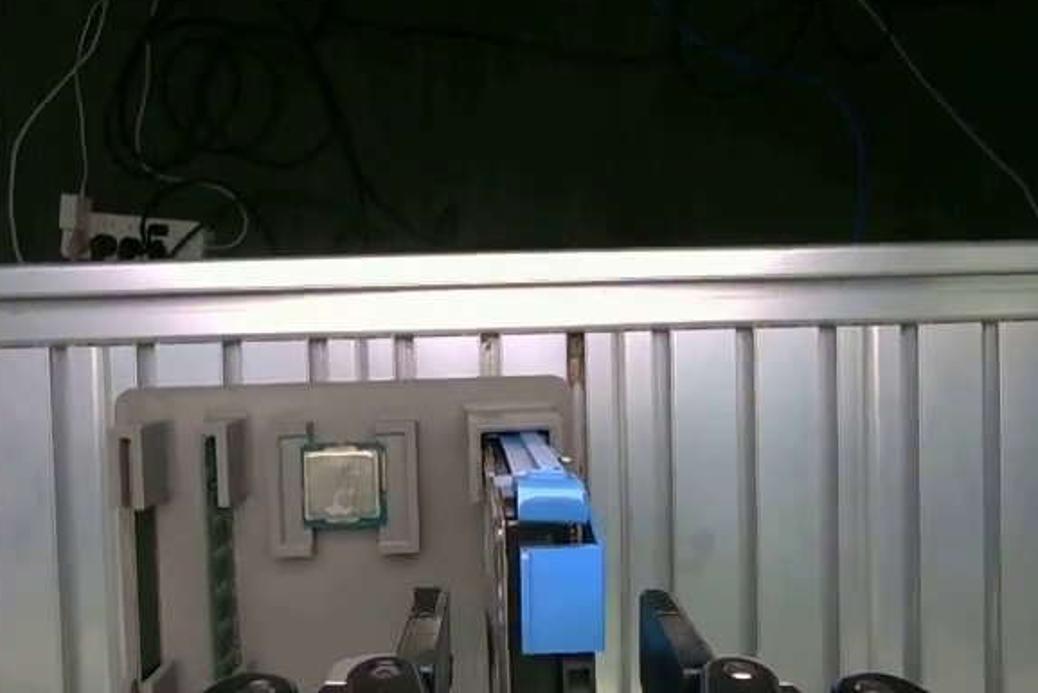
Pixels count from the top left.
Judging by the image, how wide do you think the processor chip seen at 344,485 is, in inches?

Probably around 1.4 inches.

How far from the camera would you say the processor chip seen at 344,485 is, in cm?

Roughly 30.8 centimeters from the viewpoint.

